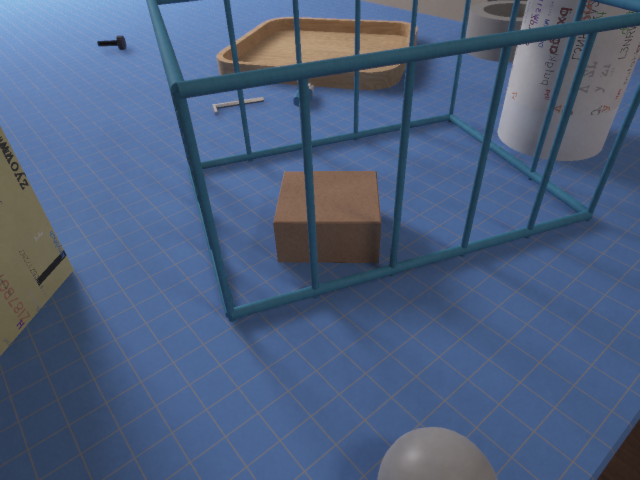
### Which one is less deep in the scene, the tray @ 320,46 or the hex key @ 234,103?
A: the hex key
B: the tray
A

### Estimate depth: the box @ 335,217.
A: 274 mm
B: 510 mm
A

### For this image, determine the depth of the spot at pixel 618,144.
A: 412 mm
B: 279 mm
B

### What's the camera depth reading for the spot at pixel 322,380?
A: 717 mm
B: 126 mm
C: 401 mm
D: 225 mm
D

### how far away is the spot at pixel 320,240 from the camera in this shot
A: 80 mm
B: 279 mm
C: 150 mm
B

